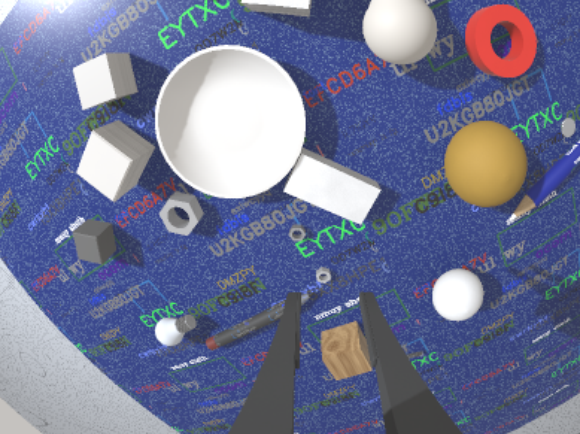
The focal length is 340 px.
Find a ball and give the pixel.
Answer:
(485, 163)

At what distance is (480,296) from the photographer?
0.882ft

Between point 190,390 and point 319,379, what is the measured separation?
0.609ft

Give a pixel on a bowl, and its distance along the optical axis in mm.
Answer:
[230, 121], 256 mm

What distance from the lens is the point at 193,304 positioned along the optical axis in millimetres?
348

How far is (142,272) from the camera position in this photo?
335 mm

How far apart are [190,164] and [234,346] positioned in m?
0.22

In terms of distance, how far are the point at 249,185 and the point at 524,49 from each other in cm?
24.7

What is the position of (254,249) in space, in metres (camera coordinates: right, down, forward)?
(-0.033, 0.030, 0.311)

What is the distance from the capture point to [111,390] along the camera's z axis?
74.26 inches

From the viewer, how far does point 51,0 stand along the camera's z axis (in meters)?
0.21

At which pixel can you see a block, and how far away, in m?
[331,187], 0.258 m

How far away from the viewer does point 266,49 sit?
23.3cm

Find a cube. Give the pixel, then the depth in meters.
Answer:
(114, 160), 0.235 meters

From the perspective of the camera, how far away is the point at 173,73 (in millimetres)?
224

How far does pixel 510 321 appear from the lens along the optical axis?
1.110ft

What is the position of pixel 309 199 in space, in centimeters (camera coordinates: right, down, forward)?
(1.5, -1.4, 26.4)

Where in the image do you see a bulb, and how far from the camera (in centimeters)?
(398, 12), 17.2 centimeters

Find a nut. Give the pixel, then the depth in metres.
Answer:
(297,237), 0.296 metres
